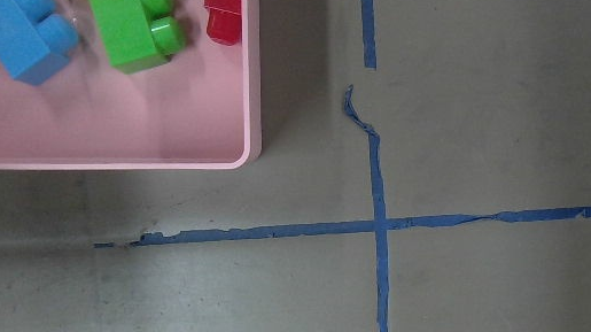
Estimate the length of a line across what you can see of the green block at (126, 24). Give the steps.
True size: about 5.8 cm
Endpoints: (100, 33), (172, 10)
Size in pixels = sqrt((172 - 100)^2 + (33 - 10)^2) = 76 px
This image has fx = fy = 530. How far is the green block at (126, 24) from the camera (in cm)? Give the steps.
Distance from the camera = focal length * true size / size in pixels = 530 * 5.8 / 76 = 40.4 cm
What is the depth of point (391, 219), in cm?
46.9
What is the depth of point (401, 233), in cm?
47.1
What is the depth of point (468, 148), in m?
0.46
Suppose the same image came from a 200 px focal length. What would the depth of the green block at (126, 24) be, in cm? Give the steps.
Distance from the camera = focal length * true size / size in pixels = 200 * 5.8 / 76 = 15.3 cm
